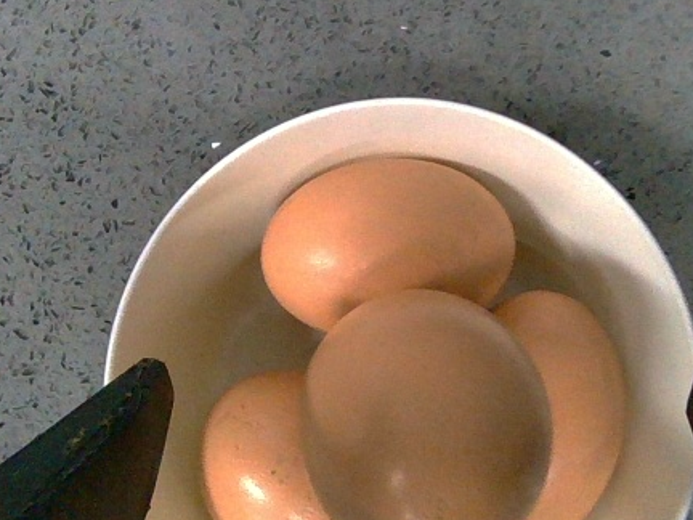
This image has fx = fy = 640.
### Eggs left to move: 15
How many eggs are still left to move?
There are 15 eggs left to move.

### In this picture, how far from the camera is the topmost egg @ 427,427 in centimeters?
about 9.5 cm

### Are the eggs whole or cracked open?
The eggs look whole, with no visible cracks in their shells.

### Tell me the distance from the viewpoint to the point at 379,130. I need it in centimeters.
about 13.4 cm

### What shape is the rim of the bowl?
The rim of the bowl is round.

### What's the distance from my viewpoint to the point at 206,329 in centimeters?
about 15.0 cm

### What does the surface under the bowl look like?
It is a grey surface covered in small dark and light speckles.

